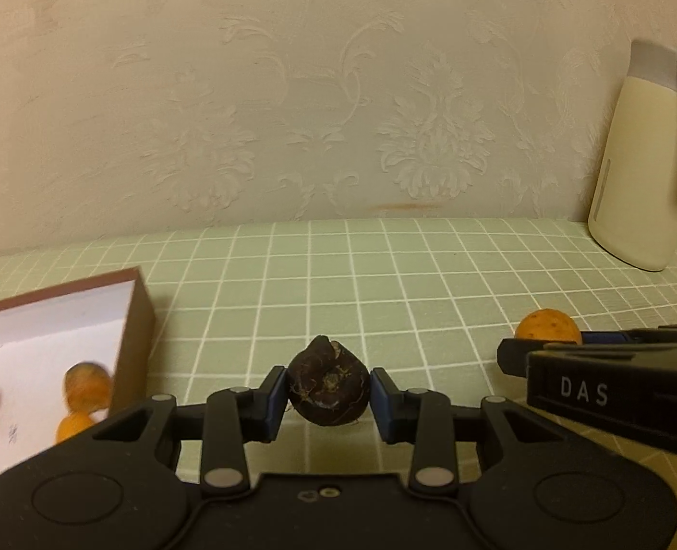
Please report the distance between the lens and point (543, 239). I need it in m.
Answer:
0.359 m.
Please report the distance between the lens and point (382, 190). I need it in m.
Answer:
0.400 m.
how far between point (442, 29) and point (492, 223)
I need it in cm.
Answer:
22.5 cm.
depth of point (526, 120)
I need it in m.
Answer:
0.353 m.
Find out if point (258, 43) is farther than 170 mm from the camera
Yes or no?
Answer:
Yes.
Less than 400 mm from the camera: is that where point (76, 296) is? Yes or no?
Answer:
Yes.
